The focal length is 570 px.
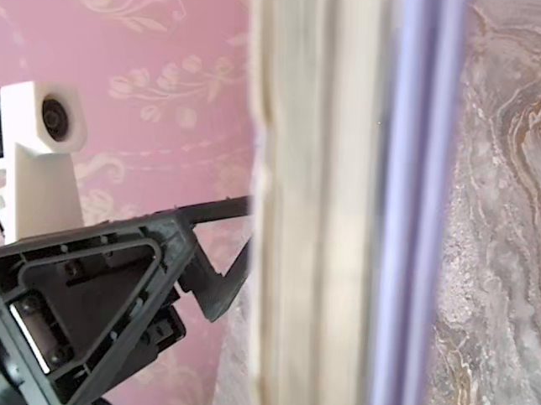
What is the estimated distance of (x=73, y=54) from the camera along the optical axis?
589mm

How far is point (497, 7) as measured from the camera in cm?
35.8

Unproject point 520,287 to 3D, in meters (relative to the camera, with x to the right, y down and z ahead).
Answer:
(0.146, 0.046, 0.316)

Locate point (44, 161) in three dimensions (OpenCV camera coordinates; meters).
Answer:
(-0.108, -0.017, 0.287)

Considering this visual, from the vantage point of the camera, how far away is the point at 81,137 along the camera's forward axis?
0.301m

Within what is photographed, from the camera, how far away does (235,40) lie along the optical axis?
66.4 centimetres

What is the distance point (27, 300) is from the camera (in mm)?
222

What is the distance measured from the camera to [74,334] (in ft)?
0.739

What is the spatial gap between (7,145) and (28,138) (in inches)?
0.45

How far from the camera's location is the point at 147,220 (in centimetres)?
21.5

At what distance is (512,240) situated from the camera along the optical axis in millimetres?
325

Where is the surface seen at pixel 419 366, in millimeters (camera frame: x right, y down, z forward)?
(19, 19, 68)

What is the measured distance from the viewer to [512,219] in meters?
0.327
